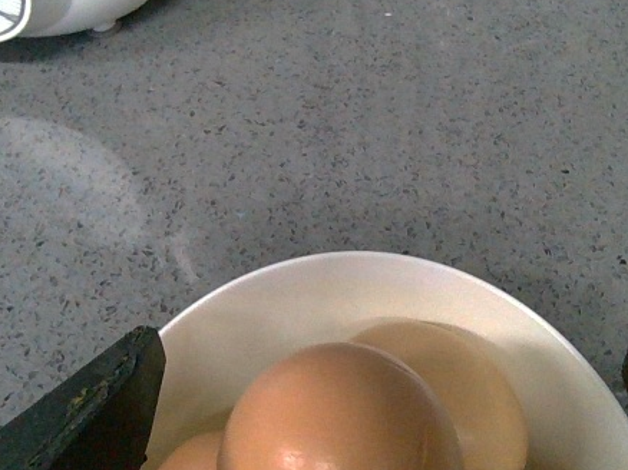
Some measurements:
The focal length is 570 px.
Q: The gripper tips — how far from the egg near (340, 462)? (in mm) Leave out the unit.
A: 26
